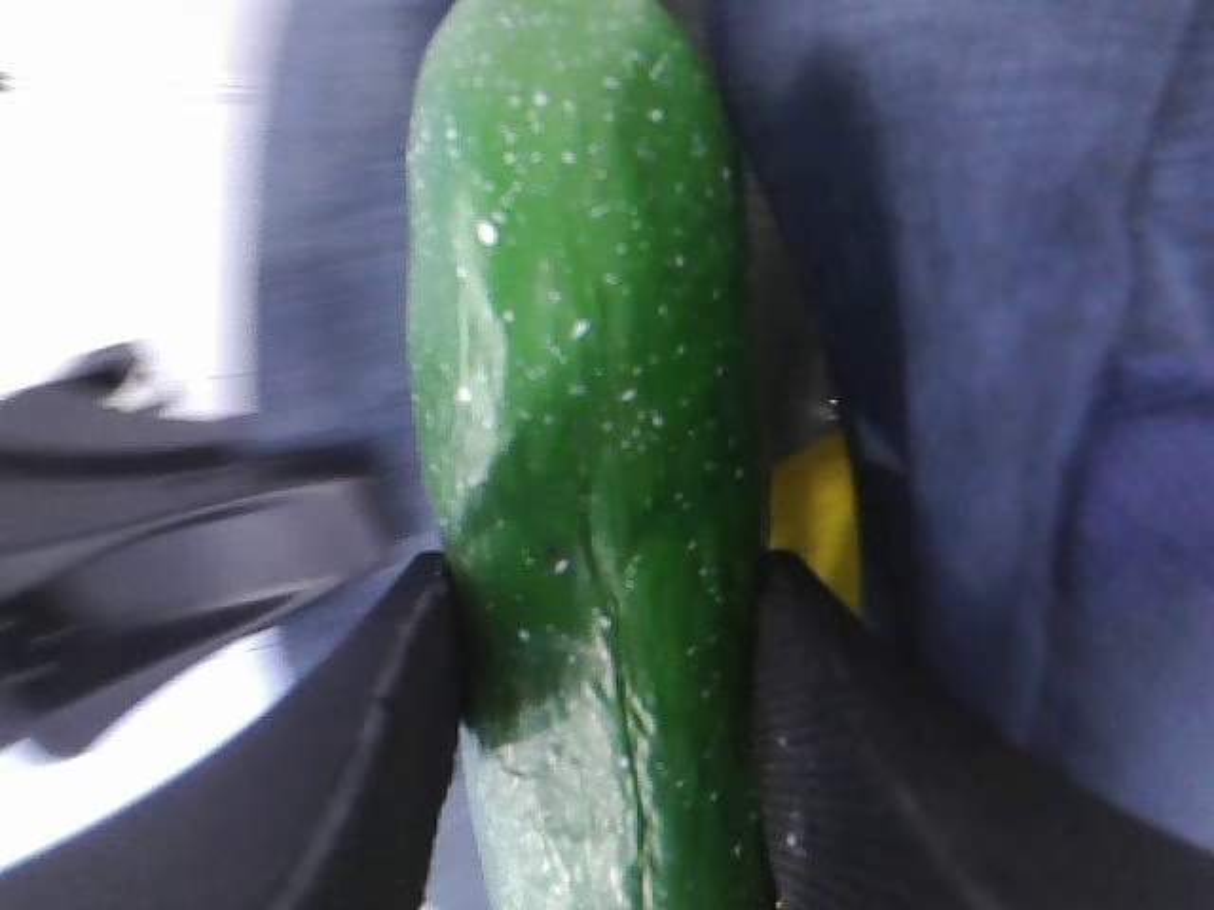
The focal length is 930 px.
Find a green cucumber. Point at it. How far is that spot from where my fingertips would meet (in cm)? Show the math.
Where the fingertips would meet: at (602, 615), depth ≈ 12.1 cm
Green cucumber: at (588, 435), depth ≈ 9.7 cm
Forward = object depth - fingertip depth = 9.7 - 12.1 = -2.4 cm
Right of the fingertips ≈ -0.1 cm
Down from the fingertips ≈ -2.4 cm
Straight-line distance = sqrt(forward^2 + right^2 + down^2) = sqrt((-2.4)^2 + (-0.1)^2 + (-2.4)^2) = 3.4 cm
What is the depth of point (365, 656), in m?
0.090
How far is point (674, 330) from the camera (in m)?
0.097
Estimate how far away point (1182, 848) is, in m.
0.061
